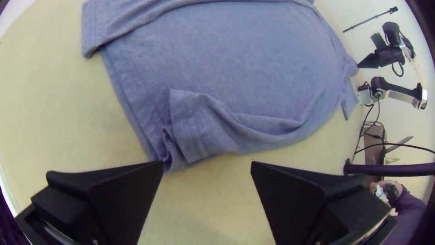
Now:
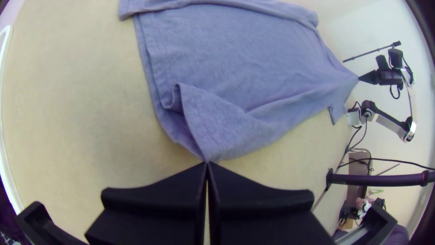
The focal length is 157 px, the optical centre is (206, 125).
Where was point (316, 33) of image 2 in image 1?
[314, 10]
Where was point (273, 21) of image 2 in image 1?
[268, 8]
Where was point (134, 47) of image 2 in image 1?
[108, 91]
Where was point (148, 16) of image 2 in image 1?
[116, 44]
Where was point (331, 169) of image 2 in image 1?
[348, 160]
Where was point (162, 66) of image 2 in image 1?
[147, 109]
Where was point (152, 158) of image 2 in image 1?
[162, 211]
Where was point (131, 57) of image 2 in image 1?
[108, 106]
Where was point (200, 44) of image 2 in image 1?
[186, 64]
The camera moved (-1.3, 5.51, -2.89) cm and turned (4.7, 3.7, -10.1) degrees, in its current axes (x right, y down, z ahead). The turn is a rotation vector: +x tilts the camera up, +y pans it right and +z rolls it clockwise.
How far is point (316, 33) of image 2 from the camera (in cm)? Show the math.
Match in image 1: (314, 10)
Lens distortion: too large to triangulate
Depth ≈ 41.4 cm
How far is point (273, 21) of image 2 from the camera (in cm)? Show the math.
Match in image 1: (268, 8)
Lens distortion: too large to triangulate
Depth ≈ 28.6 cm
